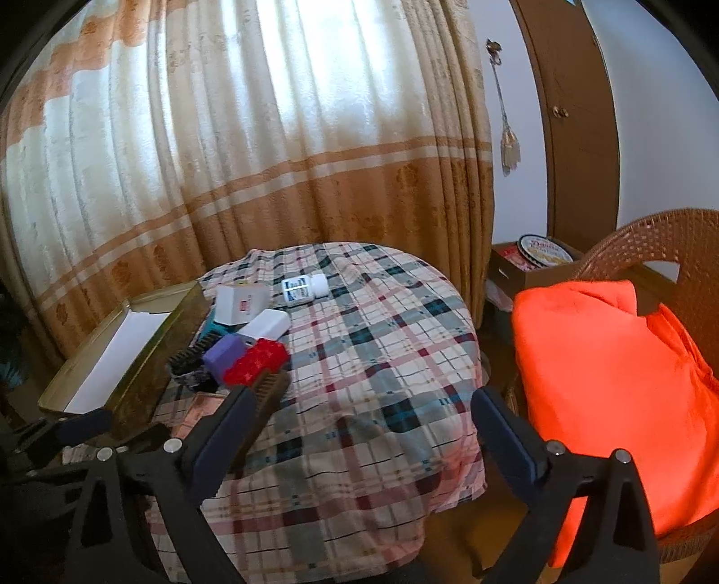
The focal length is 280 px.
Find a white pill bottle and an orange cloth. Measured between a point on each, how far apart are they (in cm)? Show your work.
White pill bottle: at (303, 289), depth ≈ 33.2 cm
Orange cloth: at (573, 325), depth ≈ 35.5 cm
Difference across the image ≈ 41.9 cm
Depth difference = 35.5 - 33.2 = 2.3 cm
Total distance = √(difference across the image² + depth difference²) = √(41.9² + 2.3²) = 42.0 cm
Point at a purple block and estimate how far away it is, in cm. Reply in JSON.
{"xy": [230, 347], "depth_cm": 23.4}
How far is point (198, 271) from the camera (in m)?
0.683
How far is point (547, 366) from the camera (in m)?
0.324
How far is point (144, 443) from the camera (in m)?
0.107
